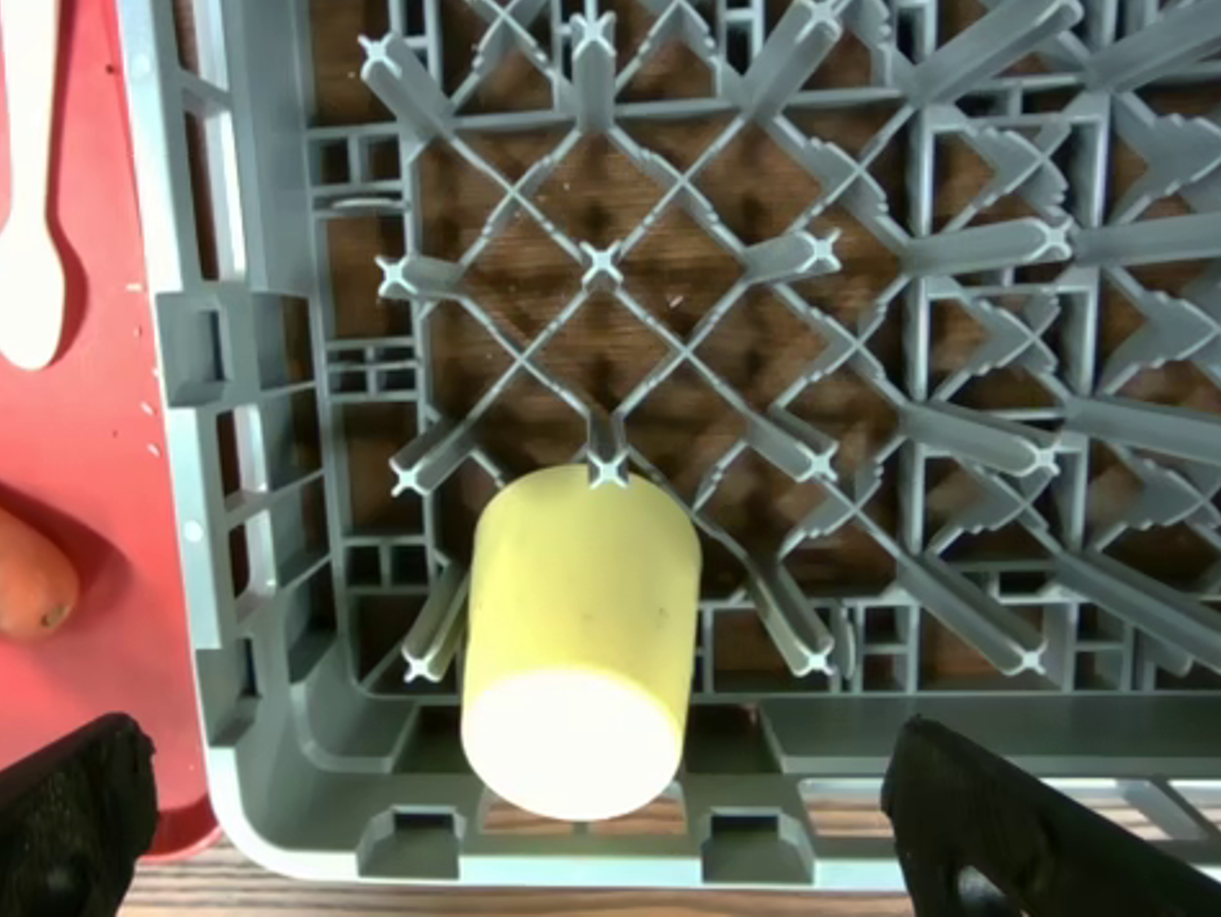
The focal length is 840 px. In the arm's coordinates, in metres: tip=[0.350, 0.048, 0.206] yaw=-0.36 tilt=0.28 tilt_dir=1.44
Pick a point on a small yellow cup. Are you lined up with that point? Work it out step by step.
Small yellow cup: pixel (578, 632)
Spot straight below the gripper: (554, 494)
Offset right in the image ≈ 0.008 m
Offset up in the image ≈ -0.027 m
Image right, in the arm's axes = (cos(yaw), sin(yaw)) = (cos(-0.36), sin(-0.36)) = (0.936, -0.352)
Image up, in the arm's axes = (-sin(yaw), cos(yaw)) = (0.352, 0.936)
Move = offset right × image right + offset up × image up = 0.008 × (0.936, -0.352) + (-0.027) × (0.352, 0.936) = (-0.002, -0.028) m
Goal = tip + move = (0.350, 0.048) + (-0.002, -0.028) = (0.348, 0.020) m
Distance to move = √((-0.002)² + (-0.028)²) = 0.028 m
Lined up (within 0.02 m)? 0.028 ≥ 0.02, so no
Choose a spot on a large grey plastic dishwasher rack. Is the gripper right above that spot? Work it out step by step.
Large grey plastic dishwasher rack: pixel (186, 454)
Spot straight below the gripper: (554, 494)
Offset right in the image ≈ -0.093 m
Offset up in the image ≈ 0.015 m
Image right, in the arm's axes = (cos(yaw), sin(yaw)) = (cos(-0.36), sin(-0.36)) = (0.936, -0.352)
Image up, in the arm's axes = (-sin(yaw), cos(yaw)) = (0.352, 0.936)
Move = offset right × image right + offset up × image up = -0.093 × (0.936, -0.352) + 0.015 × (0.352, 0.936) = (-0.082, 0.047) m
Goal = tip + move = (0.350, 0.048) + (-0.082, 0.047) = (0.268, 0.095) m
Distance to move = √((-0.082)² + 0.047²) = 0.095 m
Lined up (within 0.02 m)? 0.095 ≥ 0.02, so no
